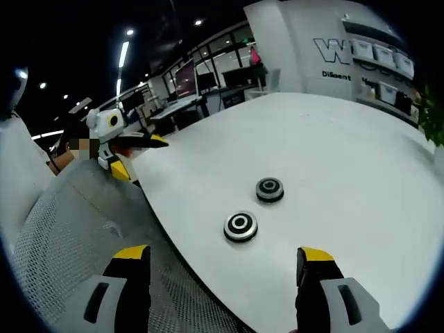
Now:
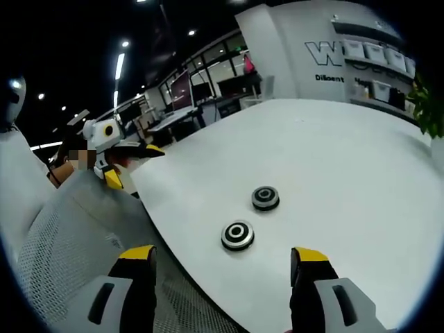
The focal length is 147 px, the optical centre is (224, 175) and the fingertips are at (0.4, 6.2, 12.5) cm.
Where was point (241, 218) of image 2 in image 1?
[245, 209]
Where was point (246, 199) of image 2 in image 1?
[250, 190]
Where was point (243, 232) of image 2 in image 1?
[247, 223]
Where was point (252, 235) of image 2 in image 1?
[256, 227]
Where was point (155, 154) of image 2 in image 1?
[159, 144]
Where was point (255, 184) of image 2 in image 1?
[259, 176]
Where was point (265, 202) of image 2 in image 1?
[269, 194]
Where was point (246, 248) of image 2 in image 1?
[249, 240]
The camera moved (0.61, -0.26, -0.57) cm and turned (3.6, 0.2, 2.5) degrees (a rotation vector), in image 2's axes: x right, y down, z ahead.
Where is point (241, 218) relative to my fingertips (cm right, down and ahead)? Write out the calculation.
Match in image 1: (245, 209)
Lens distortion: small
Without the rotation = (245, 209) rotated by (-3.6, -0.2, -2.5) degrees = (247, 218)
Disparity in x = 247 − 241 = 6 px, too small to triangulate
Depth by eye ≈ 21.8 cm
Right of the camera ≈ 2.7 cm
Down from the camera ≈ 6.7 cm
Offset = (right, down, depth) − fingertips = (2.7, 6.7, 21.8) − (0.4, 6.2, 12.5) = (2.3, 0.5, 9.3) cm
Is that point where the fingertips would close? no
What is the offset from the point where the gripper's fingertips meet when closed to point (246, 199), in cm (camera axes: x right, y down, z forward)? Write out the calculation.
Match in image 1: (250, 190)
Lens distortion: small
Without the rotation = (250, 190) rotated by (-3.6, -0.2, -2.5) degrees = (251, 198)
Disparity in x = 251 − 246 = 5 px, too small to triangulate
Depth by eye ≈ 24.9 cm
Right of the camera ≈ 3.9 cm
Down from the camera ≈ 4.1 cm
Offset = (right, down, depth) − fingertips = (3.9, 4.1, 24.9) − (0.4, 6.2, 12.5) = (3.5, -2.1, 12.4) cm
Is that point where the fingertips would close? no
